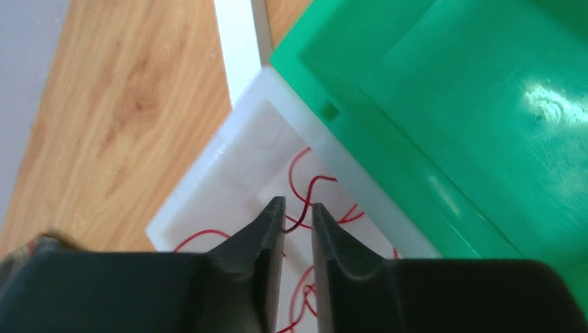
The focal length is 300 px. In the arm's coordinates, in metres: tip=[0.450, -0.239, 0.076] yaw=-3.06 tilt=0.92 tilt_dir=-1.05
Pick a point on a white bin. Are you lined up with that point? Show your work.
White bin: pixel (201, 187)
Going straight down, the gripper lands at: (336, 194)
Gap right in the image ~ -0.041 m
Gap up in the image ~ 0.009 m
Image right, in the arm's axes = (cos(yaw), sin(yaw)) = (cos(-3.06), sin(-3.06)) = (-0.997, -0.082)
Image up, in the arm's axes = (-sin(yaw), cos(yaw)) = (0.082, -0.997)
Move = gap right * image right + gap up * image up = -0.041 * (-0.997, -0.082) + 0.009 * (0.082, -0.997) = (0.042, -0.006) m
Goal = tip + move = (0.450, -0.239) + (0.042, -0.006) = (0.492, -0.245) m
Length of the move = sqrt(0.042**2 + (-0.006)**2) = 0.042 m
Lined up (within 0.02 m)? 0.042 >= 0.02, so no
